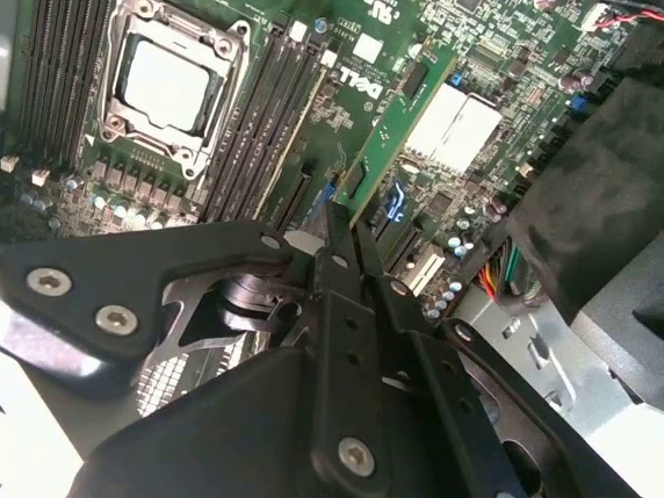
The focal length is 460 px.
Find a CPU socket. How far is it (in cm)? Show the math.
Pixel: (175, 70)
Edges: (148, 147), (187, 14)
Apparent size = sqrt((187 - 148)**2 + (147 - 14)**2) = 139 px
Actual size ~ 8.2 cm
Depth = focal length * actual size / apparent size = 460 * 8.2 / 139 = 27.1 cm
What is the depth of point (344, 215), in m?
0.163
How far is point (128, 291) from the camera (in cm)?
8.0
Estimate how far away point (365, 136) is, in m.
0.280
